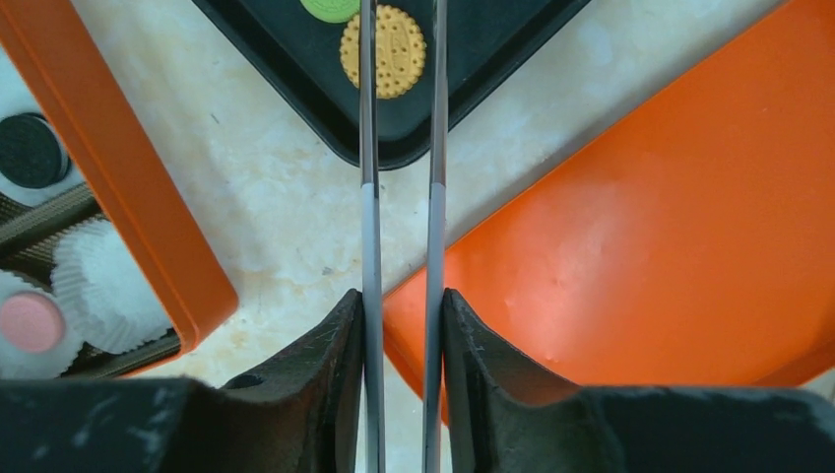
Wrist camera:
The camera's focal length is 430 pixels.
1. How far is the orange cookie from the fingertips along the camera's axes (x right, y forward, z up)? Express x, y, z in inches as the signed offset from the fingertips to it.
(-0.2, 3.4, 5.0)
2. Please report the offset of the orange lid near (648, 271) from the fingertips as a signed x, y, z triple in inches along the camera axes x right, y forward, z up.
(5.9, 4.7, 0.0)
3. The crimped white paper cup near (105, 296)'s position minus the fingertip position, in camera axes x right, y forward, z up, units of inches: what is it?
(-7.9, 5.1, -0.7)
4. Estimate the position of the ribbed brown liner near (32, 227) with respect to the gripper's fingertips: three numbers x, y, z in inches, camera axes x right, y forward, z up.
(-8.8, 3.9, 1.1)
